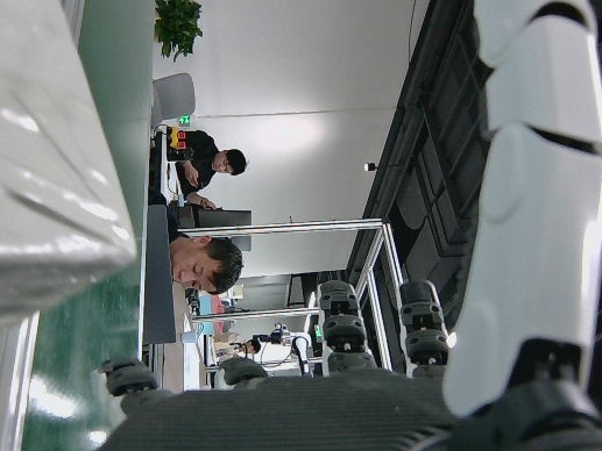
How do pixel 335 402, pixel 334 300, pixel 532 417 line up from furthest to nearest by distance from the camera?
pixel 334 300, pixel 335 402, pixel 532 417

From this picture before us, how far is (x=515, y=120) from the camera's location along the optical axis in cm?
10.1

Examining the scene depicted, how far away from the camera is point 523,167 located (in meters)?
0.093

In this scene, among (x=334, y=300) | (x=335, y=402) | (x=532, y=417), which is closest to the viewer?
(x=532, y=417)

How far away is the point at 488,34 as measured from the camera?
124 millimetres

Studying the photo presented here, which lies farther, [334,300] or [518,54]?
[334,300]

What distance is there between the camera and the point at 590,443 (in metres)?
0.071

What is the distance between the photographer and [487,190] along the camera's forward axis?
0.111 m

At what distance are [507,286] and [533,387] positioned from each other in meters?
0.016

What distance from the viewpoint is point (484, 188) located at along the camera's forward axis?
11.3cm

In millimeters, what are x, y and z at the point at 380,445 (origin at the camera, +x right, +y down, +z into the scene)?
(13, 35, 86)

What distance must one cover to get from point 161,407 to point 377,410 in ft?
0.132

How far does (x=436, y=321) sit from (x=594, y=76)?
0.163 metres

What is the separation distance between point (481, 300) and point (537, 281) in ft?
0.033

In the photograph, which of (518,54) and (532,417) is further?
(518,54)

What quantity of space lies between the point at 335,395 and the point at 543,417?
3.8 centimetres

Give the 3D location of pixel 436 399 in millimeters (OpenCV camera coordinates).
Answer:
(25, 32, 100)

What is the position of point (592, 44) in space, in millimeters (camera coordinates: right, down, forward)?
(61, -38, 113)

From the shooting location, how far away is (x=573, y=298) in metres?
0.085

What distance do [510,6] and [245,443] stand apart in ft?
0.346

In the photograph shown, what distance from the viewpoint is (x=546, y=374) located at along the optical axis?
84 millimetres

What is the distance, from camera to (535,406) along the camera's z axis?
0.080 metres

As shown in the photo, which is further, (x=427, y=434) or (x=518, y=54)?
(x=518, y=54)
